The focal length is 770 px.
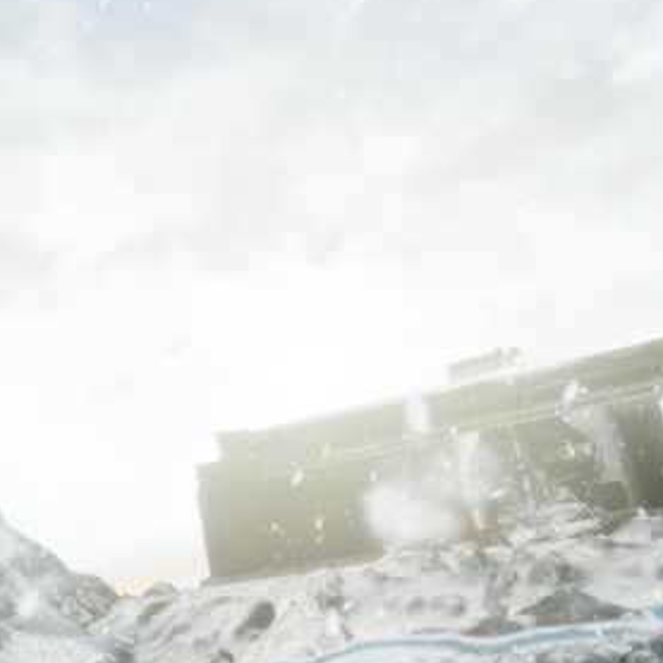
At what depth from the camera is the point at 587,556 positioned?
17.0 meters

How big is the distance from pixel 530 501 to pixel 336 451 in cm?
804

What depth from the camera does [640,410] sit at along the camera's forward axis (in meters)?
20.9

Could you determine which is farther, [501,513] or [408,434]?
[501,513]

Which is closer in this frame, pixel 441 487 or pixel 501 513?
pixel 441 487

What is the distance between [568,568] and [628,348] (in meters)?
9.11

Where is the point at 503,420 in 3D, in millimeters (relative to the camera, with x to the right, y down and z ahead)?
(4630, 2535, 22332)

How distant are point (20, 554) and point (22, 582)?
0.95 meters

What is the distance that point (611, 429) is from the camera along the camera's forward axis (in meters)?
20.8

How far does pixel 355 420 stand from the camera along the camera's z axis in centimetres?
2611

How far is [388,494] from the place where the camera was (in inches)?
899

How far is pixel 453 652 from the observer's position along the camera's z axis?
1468 cm

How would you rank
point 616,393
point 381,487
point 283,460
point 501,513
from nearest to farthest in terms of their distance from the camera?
point 616,393
point 381,487
point 283,460
point 501,513

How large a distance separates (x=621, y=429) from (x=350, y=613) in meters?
8.64

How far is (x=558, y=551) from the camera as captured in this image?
1866cm

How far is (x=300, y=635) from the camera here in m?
16.2

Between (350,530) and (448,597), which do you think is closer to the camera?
(448,597)

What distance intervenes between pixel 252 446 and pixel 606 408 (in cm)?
1192

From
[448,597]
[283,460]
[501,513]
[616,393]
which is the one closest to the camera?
[448,597]

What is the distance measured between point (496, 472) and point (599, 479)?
9903 mm

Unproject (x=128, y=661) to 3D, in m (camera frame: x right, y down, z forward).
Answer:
(-4.78, 7.69, 17.40)

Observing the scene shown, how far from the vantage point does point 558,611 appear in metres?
14.7

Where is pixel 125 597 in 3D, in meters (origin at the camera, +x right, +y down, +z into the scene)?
(-6.28, 8.06, 22.55)
